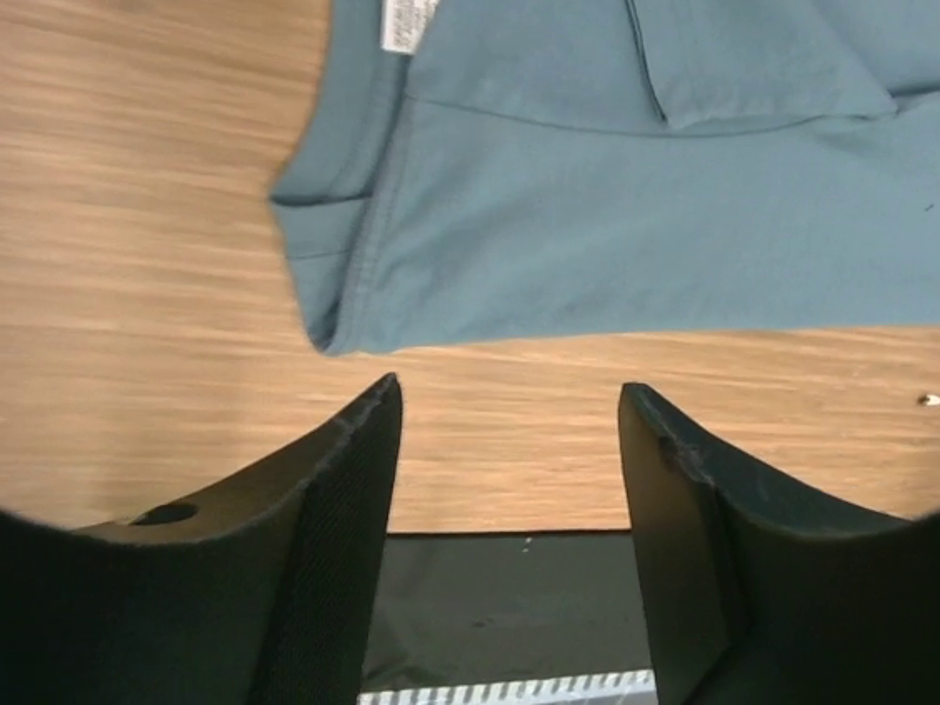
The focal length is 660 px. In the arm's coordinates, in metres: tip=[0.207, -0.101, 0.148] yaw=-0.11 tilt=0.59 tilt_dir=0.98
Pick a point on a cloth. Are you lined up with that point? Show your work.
Cloth: at (667, 117)
Spot straight below the gripper: (418, 237)
Error right in the picture ≈ 0.110 m
Error up in the picture ≈ 0.047 m
Picture right, in the arm's axes = (cos(yaw), sin(yaw)) = (cos(-0.11), sin(-0.11)) = (0.994, -0.110)
Picture up, in the arm's axes = (-sin(yaw), cos(yaw)) = (0.110, 0.994)
Move = error right × picture right + error up × picture up = 0.110 × (0.994, -0.110) + 0.047 × (0.110, 0.994) = (0.115, 0.035) m
New position = tip + move = (0.207, -0.101) + (0.115, 0.035) = (0.322, -0.066) m
Distance to move = √(0.115² + 0.035²) = 0.120 m
Lined up (within 0.02 m)? 0.120 ≥ 0.02, so no
